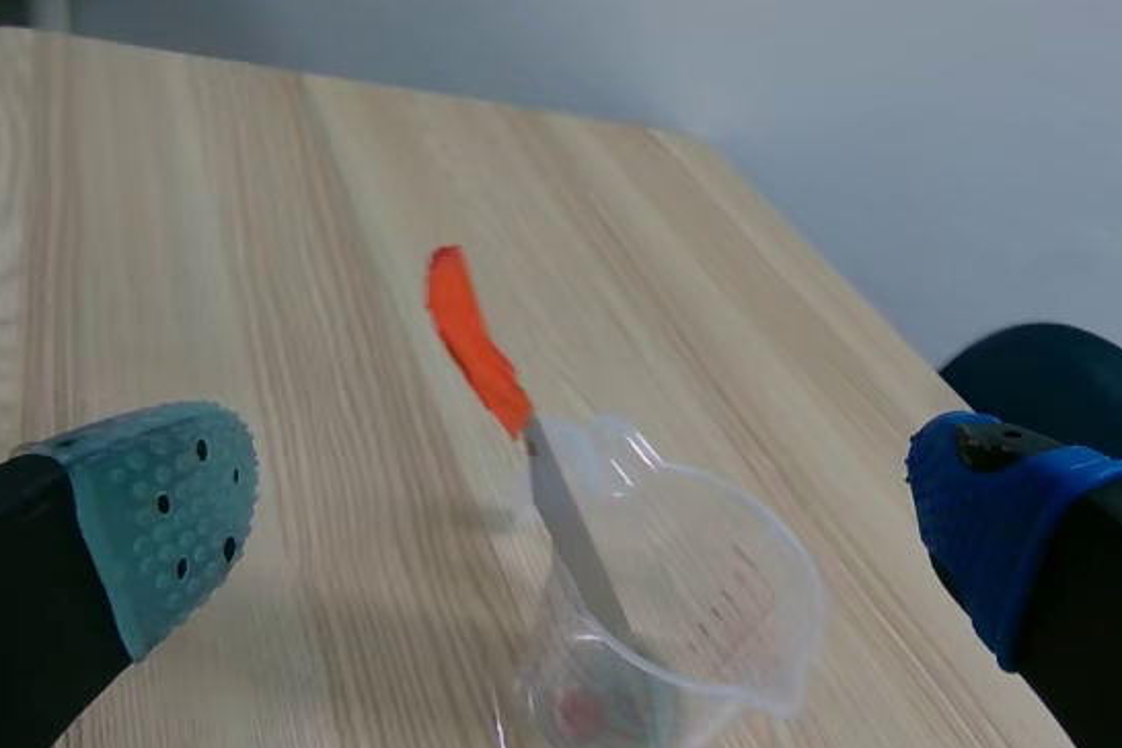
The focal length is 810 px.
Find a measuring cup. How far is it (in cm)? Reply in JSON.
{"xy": [718, 588], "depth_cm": 31.2}
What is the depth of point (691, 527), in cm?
30.7
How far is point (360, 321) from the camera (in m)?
0.432
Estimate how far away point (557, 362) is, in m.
0.467
